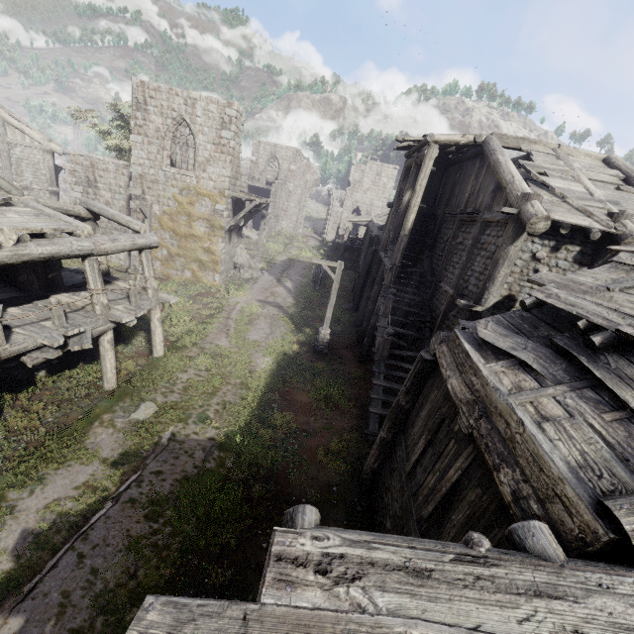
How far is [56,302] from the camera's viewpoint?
28.3 ft

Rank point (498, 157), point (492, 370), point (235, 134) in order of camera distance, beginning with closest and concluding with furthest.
point (492, 370) → point (498, 157) → point (235, 134)

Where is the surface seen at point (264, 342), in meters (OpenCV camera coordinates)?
(-2.69, 1.28, 16.08)

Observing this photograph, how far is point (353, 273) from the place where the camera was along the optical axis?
106 ft

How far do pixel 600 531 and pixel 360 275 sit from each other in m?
22.4

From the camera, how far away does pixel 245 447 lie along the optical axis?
9336mm

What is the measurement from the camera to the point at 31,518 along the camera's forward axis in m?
6.57

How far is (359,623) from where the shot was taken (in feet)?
6.26

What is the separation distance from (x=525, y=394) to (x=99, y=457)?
9.69 metres

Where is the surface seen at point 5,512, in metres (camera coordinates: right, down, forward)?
(-6.45, 4.05, 6.56)

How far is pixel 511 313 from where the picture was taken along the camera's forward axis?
21.3 feet

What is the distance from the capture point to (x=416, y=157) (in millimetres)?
14812

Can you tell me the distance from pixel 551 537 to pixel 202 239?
22000mm

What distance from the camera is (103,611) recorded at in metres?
5.40

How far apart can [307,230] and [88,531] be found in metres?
43.7

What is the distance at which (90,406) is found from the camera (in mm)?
10156

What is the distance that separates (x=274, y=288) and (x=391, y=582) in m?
22.3

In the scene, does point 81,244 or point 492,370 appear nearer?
point 492,370

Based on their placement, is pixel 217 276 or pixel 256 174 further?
pixel 256 174

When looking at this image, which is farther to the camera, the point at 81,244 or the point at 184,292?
the point at 184,292

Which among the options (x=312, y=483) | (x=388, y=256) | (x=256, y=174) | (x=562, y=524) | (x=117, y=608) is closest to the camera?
(x=562, y=524)

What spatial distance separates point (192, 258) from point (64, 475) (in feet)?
53.1

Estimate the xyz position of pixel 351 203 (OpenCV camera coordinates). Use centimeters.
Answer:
(462, -1533, 4284)
